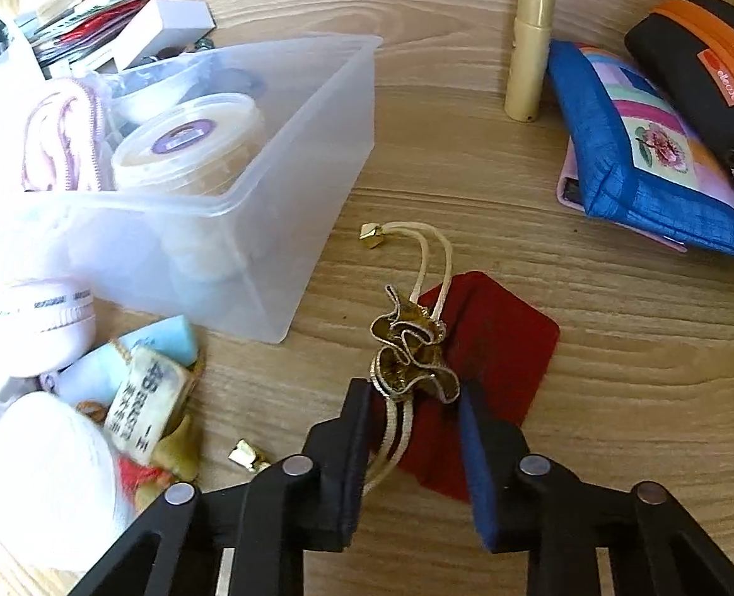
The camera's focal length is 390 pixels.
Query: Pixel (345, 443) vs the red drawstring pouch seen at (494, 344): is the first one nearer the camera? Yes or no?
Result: yes
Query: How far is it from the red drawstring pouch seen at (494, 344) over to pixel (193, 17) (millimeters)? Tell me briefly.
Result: Going straight from the red drawstring pouch seen at (494, 344) to pixel (193, 17) covers 364 mm.
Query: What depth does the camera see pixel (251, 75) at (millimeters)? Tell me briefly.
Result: Looking through the camera, pixel (251, 75) is about 217 mm away.
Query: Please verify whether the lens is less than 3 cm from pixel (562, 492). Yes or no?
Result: no
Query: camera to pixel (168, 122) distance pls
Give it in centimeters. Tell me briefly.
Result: The camera sees pixel (168, 122) at a depth of 15.1 cm.
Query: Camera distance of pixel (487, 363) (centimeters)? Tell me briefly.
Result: Relative to the camera, pixel (487, 363) sits at a depth of 13.3 cm.
